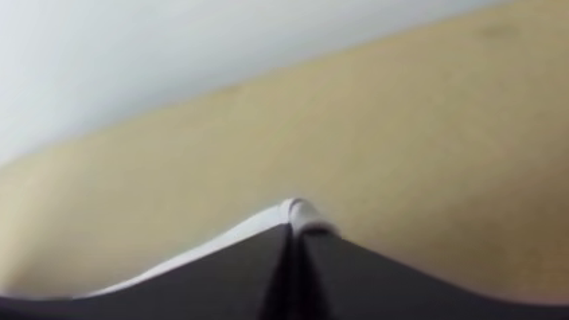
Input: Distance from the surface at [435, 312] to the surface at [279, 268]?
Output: Around 3.1 cm.
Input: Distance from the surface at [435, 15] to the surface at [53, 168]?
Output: Around 57.8 cm.
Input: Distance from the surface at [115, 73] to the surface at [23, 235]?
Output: Around 26.4 cm.
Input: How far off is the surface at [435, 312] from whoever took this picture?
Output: Around 4.9 cm.
